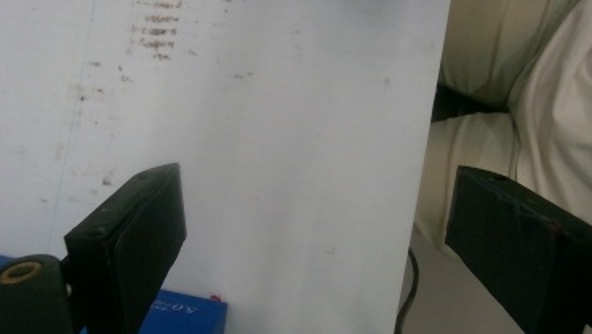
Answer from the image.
ok so point (476, 120) and point (0, 141), which one is further away from the camera in this shot
=> point (476, 120)
depth check: point (541, 114) beyond point (181, 278)? Yes or no?
=> Yes
Point (255, 309) — depth, in mm? Number only.
=> 288
Compute the depth of point (357, 32) in camera coordinates. (Unit: mm) Number only.
=> 293
